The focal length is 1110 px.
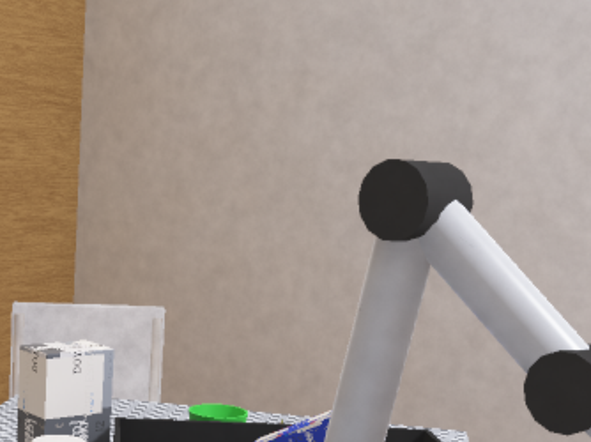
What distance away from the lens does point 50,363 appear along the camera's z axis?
1.26 meters

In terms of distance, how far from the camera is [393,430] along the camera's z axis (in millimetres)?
1401

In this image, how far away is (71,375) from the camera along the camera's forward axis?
1279 millimetres

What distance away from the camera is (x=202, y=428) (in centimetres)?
136.3

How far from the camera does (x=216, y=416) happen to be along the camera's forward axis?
1458 millimetres
